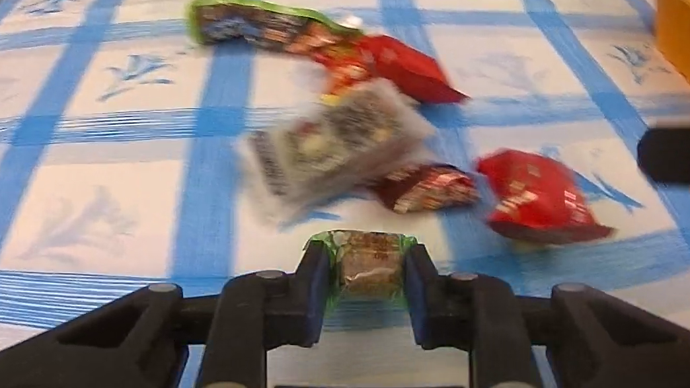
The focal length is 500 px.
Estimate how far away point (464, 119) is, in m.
0.263
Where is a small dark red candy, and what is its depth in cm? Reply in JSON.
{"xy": [425, 187], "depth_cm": 20.1}
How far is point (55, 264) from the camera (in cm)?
17.5
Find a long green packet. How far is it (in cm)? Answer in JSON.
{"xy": [250, 24], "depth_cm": 29.1}
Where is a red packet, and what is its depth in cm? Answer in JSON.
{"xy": [406, 65], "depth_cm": 25.2}
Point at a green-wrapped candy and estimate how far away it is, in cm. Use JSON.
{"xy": [370, 260], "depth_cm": 14.1}
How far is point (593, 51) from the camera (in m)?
0.330
